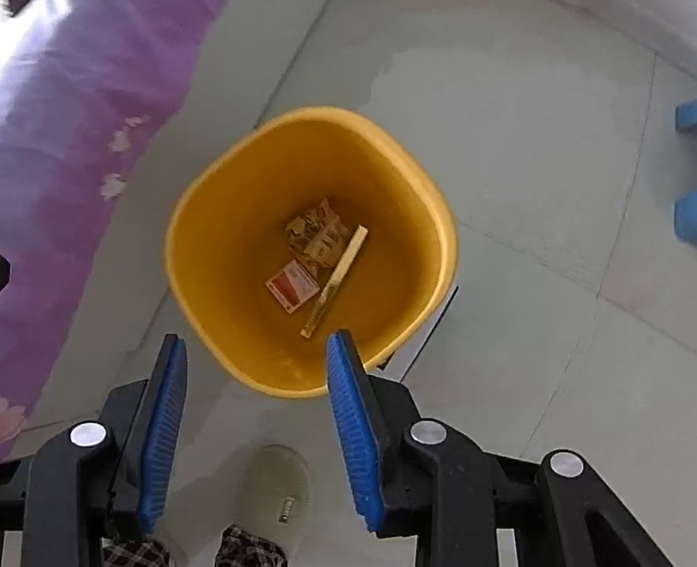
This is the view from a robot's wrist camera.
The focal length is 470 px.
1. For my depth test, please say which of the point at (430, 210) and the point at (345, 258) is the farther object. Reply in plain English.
It would be the point at (345, 258).
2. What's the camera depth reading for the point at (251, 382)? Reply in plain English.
Maybe 36 cm.
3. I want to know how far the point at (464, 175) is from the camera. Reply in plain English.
The camera is 74 cm from the point at (464, 175).
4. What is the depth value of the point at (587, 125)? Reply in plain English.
73 cm or so.
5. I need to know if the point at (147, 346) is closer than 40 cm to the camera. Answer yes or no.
No.
